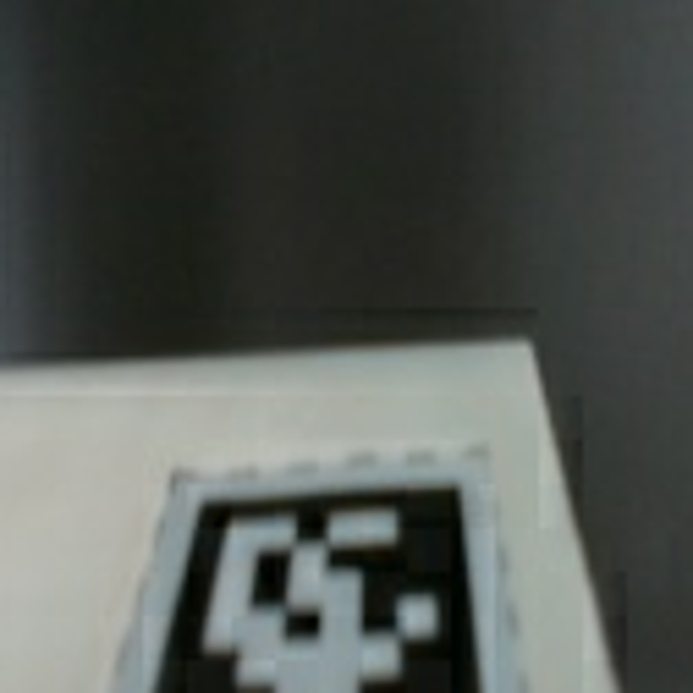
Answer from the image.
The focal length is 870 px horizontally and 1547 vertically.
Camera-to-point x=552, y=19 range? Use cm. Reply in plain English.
I'd say 13cm.

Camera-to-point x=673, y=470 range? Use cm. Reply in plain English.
I'd say 14cm.

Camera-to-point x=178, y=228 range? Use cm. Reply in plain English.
I'd say 13cm.

